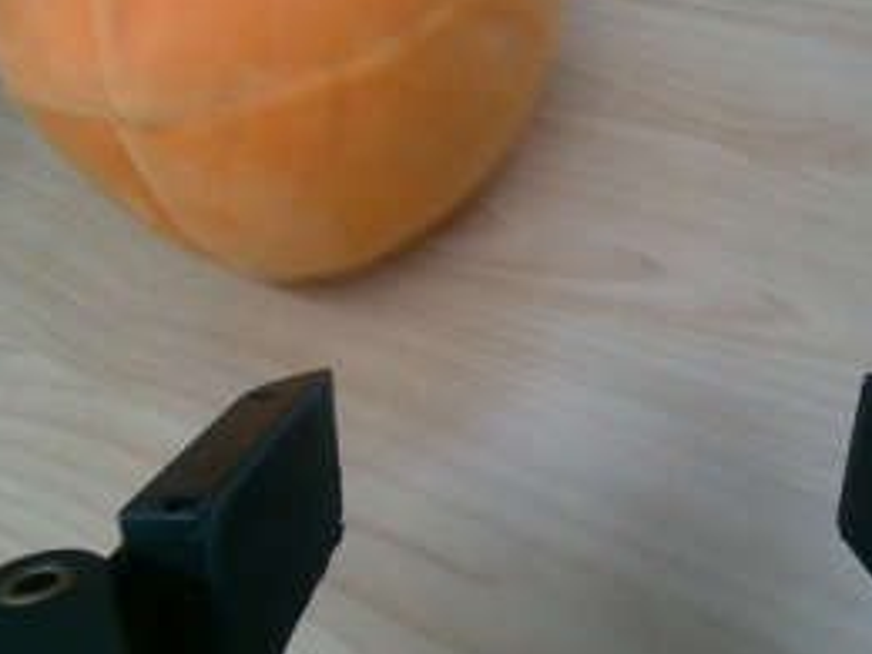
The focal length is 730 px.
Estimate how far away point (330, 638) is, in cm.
16.2
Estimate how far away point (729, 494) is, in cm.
16.8
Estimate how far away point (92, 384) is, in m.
0.203
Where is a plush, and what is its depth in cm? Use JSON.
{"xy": [290, 115], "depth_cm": 13.8}
